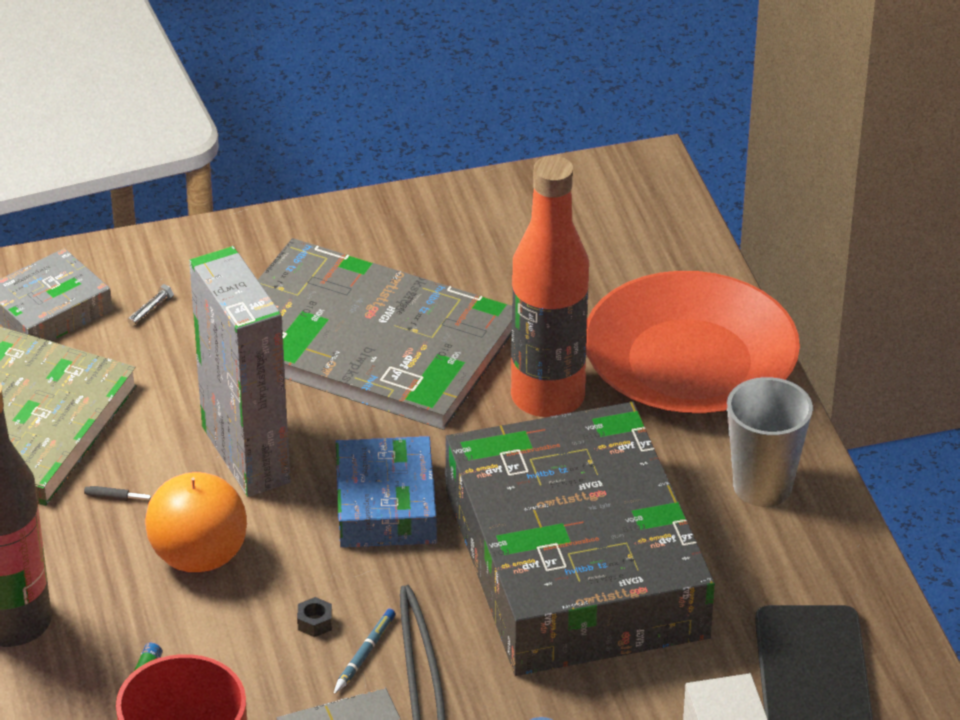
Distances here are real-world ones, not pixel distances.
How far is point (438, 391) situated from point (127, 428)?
251 mm

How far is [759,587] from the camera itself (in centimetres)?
237.8

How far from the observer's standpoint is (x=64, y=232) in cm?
407.8

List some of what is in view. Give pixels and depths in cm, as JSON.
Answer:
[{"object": "plug", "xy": [113, 493], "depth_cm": 244.1}, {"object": "book", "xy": [382, 333], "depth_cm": 257.1}]

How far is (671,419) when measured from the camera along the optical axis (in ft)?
8.264

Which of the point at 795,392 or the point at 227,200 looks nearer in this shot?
the point at 795,392

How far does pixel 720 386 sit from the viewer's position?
2.543 metres

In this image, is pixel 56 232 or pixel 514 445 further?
pixel 56 232

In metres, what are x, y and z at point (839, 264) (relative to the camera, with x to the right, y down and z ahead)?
(0.413, -0.110, 3.594)

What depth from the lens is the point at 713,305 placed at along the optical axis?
2.609m

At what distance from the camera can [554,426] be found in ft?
7.951

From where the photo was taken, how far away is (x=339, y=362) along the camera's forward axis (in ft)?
8.345

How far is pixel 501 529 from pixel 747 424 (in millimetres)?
233

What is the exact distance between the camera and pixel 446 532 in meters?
2.421

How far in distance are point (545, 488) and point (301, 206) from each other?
0.468 metres

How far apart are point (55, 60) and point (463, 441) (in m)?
1.329

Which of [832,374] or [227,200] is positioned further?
[227,200]

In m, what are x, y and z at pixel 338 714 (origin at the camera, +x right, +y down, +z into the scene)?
(-0.090, 0.227, 2.000)
